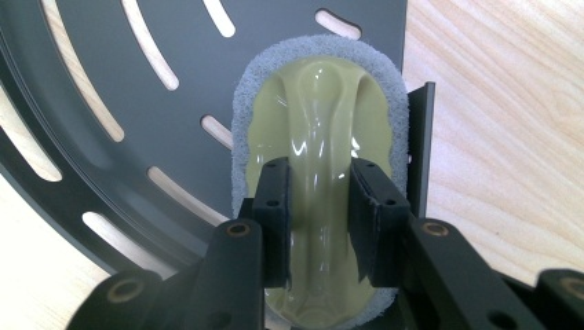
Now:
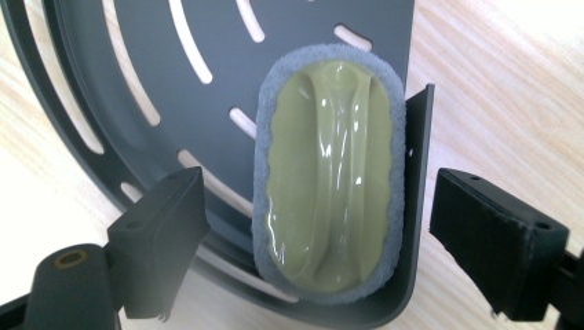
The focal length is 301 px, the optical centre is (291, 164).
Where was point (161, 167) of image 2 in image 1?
[132, 188]
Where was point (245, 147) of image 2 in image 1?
[222, 160]
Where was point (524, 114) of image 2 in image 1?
[539, 103]
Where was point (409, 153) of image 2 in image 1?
[409, 161]
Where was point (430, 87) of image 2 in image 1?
[430, 84]
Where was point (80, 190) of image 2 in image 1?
hidden
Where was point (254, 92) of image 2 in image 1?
[227, 96]
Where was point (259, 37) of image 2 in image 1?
[229, 31]
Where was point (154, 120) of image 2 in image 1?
[118, 135]
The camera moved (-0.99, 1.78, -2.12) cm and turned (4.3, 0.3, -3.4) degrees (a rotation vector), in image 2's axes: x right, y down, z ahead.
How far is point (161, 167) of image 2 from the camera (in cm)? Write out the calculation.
Match in image 1: (132, 188)
Lens distortion: small
Corrected for the turn = (132, 188) rotated by (-4.3, -0.3, 3.4) degrees = (127, 201)
Parallax in x = 127 - 161 = -34 px
Pixels from centre = 127 - 291 = -164 px
Depth = (focal length × move right - pixels from centre × move ahead) / parallax = (301 × (-0.99) - (-164) × (-2.12)) / (-34) = (-297.99 - 347.68) / (-34) = -645.67 / (-34) = 19.0 cm
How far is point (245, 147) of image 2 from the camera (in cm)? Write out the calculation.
Match in image 1: (222, 160)
Lens distortion: small
Corrected for the turn = (222, 160) rotated by (-4.3, -0.3, 3.4) degrees = (220, 178)
Parallax in y = 178 - 147 = 31 px
Pixels from centre = 178 - 164 = 14 px
Depth = (focal length × move down - pixels from centre × move ahead) / parallax = (301 × 1.78 - 14 × (-2.12)) / 31 = (535.78 - (-29.68)) / 31 = 565.46 / 31 = 18.2 cm
